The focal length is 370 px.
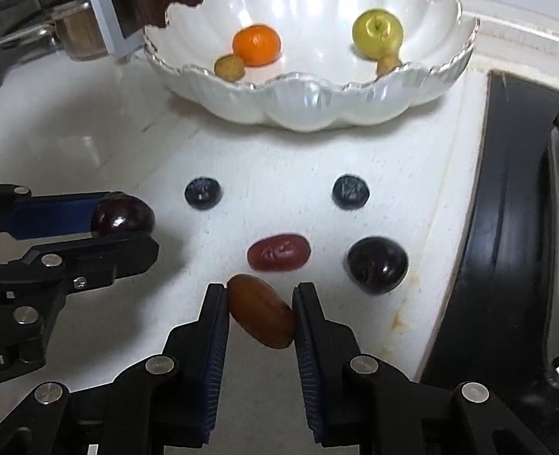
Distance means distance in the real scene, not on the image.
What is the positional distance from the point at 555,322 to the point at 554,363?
0.021m

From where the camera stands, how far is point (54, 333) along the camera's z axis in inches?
6.87

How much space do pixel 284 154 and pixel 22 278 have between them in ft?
0.625

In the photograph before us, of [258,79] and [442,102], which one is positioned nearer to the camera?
[442,102]

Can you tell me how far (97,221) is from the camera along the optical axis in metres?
0.142

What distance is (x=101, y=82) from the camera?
376 mm

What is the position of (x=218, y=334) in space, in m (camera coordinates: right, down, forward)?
(-0.016, 0.029, 0.098)

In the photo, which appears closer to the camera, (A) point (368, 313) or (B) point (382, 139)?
(A) point (368, 313)

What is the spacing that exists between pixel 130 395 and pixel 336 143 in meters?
0.221

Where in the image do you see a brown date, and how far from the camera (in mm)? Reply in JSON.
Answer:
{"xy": [261, 311], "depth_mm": 114}

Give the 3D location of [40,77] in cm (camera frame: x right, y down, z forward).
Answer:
(-35.1, -21.2, 43.2)

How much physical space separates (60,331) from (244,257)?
0.369ft

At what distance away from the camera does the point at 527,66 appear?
0.314m

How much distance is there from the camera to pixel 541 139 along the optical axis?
23.3 cm

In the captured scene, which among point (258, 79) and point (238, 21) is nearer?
point (258, 79)

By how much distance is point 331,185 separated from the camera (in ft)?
0.749

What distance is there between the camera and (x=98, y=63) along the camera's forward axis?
42.3 cm

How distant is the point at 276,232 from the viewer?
0.208 metres
